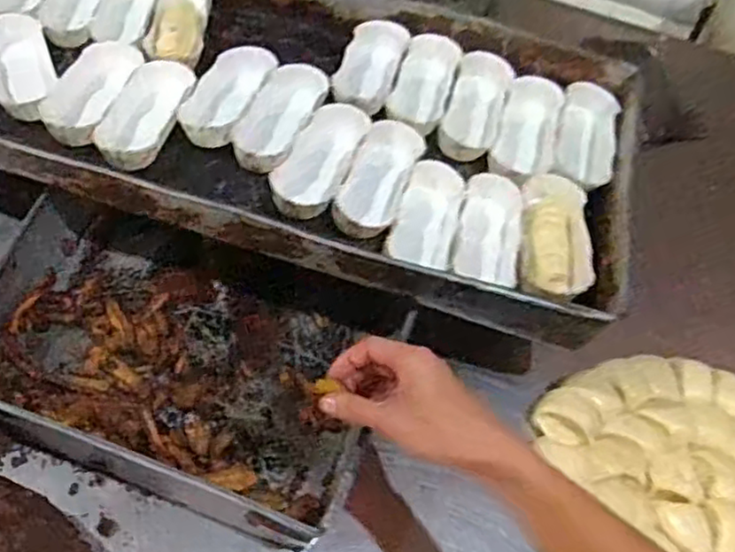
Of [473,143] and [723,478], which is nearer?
[723,478]

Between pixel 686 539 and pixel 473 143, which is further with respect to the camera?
pixel 473 143

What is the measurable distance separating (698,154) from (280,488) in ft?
2.768

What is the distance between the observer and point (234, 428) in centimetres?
62.3

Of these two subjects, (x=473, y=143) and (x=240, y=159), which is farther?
(x=473, y=143)

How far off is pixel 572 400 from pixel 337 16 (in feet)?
1.715

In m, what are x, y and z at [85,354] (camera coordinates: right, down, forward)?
(-0.279, 0.076, 0.627)

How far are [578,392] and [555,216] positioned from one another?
0.591ft

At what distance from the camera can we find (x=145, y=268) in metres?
0.706

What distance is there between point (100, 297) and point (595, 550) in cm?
49.2

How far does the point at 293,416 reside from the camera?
64.8 centimetres

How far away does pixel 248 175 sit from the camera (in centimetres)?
71.3

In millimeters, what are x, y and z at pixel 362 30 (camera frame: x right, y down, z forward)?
(-16, -279, 848)

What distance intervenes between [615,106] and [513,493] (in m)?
0.567

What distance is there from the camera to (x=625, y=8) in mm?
2412

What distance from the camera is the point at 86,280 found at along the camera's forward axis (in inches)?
26.60

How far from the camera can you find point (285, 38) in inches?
35.27

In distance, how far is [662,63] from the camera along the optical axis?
1224mm

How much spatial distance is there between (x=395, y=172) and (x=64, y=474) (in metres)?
0.457

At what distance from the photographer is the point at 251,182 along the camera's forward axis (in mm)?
711

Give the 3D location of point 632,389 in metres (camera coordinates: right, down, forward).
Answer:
(0.262, 0.121, 0.748)
